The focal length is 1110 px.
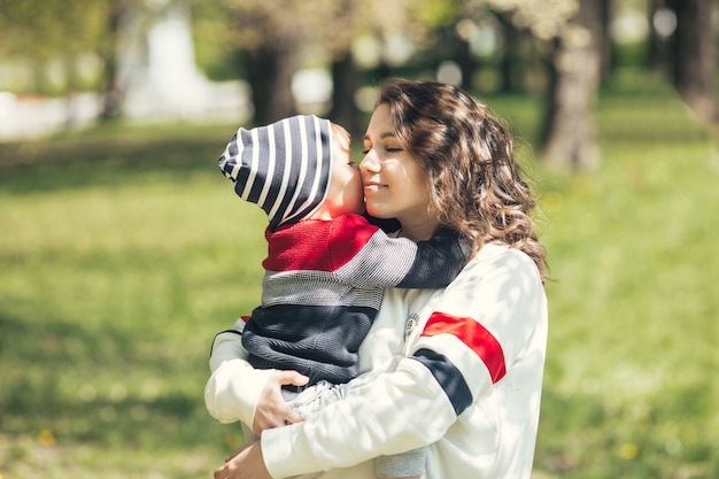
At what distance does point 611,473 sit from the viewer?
566 centimetres

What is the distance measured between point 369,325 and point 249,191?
409mm

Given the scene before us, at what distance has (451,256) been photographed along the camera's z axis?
2471 mm

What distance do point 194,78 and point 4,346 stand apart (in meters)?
27.3

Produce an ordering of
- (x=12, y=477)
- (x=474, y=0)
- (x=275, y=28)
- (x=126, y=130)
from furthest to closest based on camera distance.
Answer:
(x=126, y=130), (x=275, y=28), (x=474, y=0), (x=12, y=477)

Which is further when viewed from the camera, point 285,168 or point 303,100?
point 303,100

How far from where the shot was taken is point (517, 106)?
27.1 metres

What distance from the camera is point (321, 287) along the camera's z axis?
2480mm

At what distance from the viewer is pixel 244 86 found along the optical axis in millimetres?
38312

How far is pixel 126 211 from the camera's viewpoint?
1361 centimetres

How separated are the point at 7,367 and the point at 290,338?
5164mm

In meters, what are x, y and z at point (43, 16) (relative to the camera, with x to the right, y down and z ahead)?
(-4.92, -3.47, 17.20)

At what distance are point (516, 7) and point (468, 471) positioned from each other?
10.5m

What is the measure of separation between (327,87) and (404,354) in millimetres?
36138

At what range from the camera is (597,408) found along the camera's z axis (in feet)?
21.6

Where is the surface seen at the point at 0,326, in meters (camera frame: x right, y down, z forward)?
(-2.69, 0.65, 8.28)

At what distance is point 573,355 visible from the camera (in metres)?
7.64

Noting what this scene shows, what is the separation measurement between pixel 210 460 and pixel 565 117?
9917mm

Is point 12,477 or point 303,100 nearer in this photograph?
point 12,477

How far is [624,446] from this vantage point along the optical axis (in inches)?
237

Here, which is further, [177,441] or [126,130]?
[126,130]

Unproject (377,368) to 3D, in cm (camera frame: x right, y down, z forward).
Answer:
(4, 28, 245)

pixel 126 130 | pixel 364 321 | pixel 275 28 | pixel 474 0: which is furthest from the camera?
pixel 126 130
